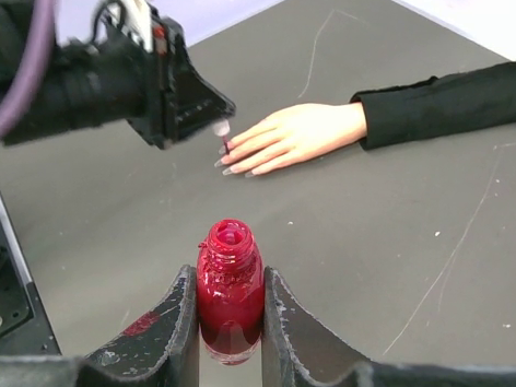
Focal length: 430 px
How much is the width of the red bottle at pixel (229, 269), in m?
Probably around 0.018 m.

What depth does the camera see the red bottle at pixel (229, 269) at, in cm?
The red bottle at pixel (229, 269) sits about 11.3 cm away.

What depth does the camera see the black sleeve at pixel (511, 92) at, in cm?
That's 52.3 cm.

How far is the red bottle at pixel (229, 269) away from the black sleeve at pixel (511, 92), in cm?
My estimate is 55.4 cm.

